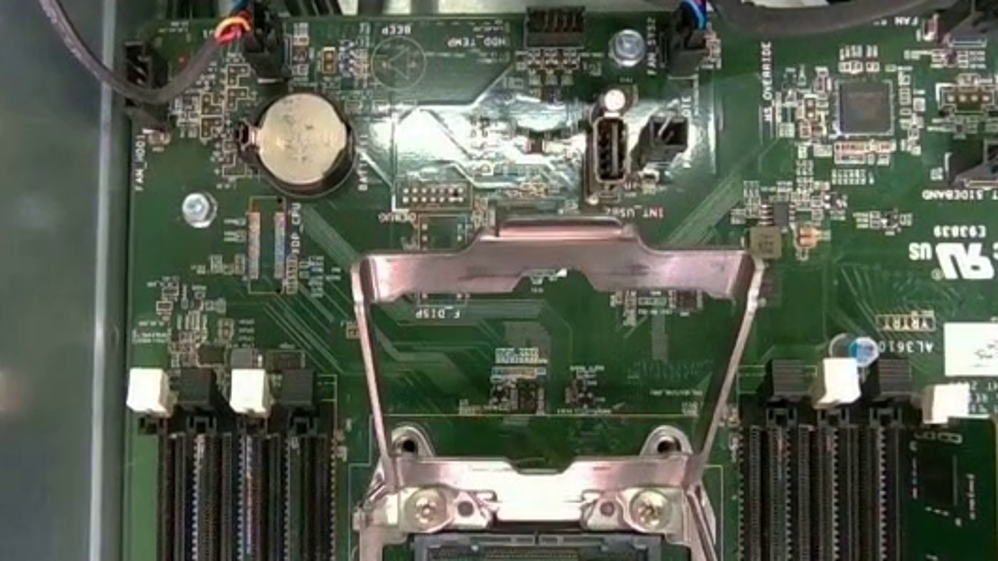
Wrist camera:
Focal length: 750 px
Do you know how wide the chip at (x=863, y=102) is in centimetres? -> I'd estimate 1.1 cm.
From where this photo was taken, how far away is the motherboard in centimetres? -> Its depth is about 16.1 cm.
